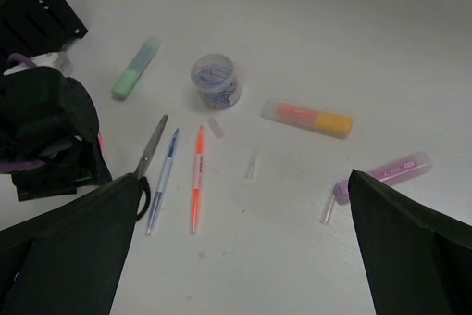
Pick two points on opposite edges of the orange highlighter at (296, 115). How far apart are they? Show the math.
Real size ≈ 12.2 cm
Edges: (263, 107), (351, 129)
Size in the image = sqrt((351 - 263)^2 + (129 - 107)^2) = 91 px
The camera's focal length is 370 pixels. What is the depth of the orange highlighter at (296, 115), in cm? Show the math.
Distance = focal length * real size / size in the image = 370 * 12.2 / 91 = 49.6 cm
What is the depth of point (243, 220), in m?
0.433
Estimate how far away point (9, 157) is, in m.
0.310
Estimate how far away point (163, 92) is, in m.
0.541
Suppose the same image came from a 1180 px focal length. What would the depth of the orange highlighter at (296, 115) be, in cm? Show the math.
Distance = focal length * real size / size in the image = 1180 * 12.2 / 91 = 158.2 cm
